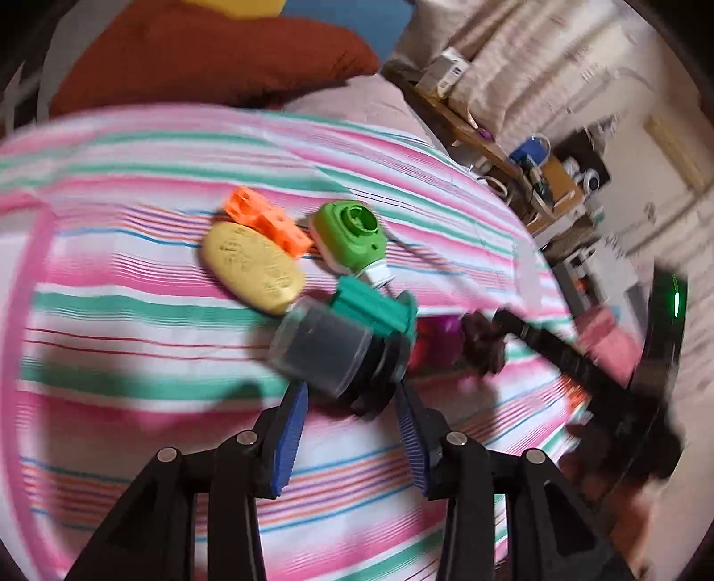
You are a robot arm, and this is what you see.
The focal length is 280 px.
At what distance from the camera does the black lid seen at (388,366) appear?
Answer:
Approx. 14.0 cm
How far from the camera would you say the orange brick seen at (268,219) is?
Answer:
Approx. 17.6 cm
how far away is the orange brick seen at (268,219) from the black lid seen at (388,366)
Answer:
Approx. 12.5 cm
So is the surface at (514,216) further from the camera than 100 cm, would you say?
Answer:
No
